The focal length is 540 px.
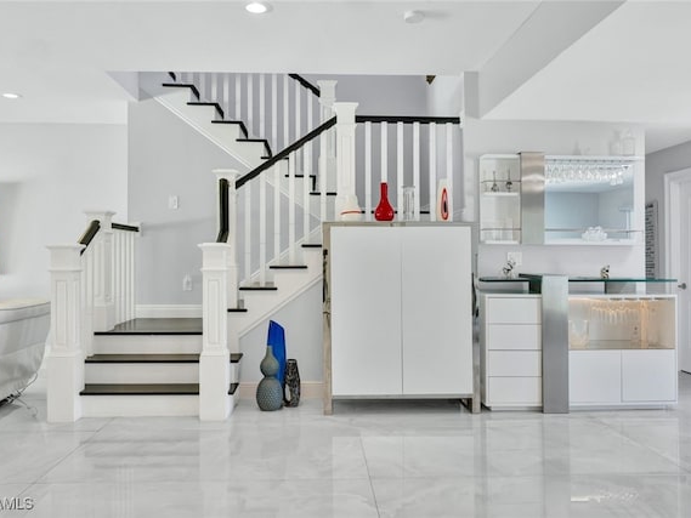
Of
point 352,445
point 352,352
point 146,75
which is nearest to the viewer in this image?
point 352,445

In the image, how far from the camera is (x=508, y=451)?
10.8 ft

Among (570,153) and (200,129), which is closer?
(570,153)

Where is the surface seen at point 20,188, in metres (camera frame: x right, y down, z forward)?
(-3.62, -0.78, 6.00)

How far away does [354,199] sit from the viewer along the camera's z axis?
4357 millimetres

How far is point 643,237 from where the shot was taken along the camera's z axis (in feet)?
15.5

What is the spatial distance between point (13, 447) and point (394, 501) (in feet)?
7.84

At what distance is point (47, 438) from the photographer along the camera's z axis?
3492mm

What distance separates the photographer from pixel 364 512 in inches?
96.8

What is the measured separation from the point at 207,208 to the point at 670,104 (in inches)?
167

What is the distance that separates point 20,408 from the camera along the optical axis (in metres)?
4.21

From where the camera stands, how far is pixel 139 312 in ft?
18.3

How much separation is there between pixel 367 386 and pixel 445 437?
0.74m

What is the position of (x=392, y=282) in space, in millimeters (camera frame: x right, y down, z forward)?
(356, 174, 4107)

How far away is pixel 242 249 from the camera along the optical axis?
563 centimetres

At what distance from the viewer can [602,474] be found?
9.61 ft

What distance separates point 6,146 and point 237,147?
105 inches

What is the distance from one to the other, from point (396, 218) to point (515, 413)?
1.89 m

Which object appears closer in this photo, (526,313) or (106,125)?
(526,313)

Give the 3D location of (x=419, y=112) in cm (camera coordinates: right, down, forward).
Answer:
(93, -185, 687)

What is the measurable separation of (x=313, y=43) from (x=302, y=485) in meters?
2.95

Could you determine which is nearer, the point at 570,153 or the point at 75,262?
the point at 75,262

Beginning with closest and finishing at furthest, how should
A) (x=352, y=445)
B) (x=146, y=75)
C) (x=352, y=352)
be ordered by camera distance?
(x=352, y=445)
(x=352, y=352)
(x=146, y=75)
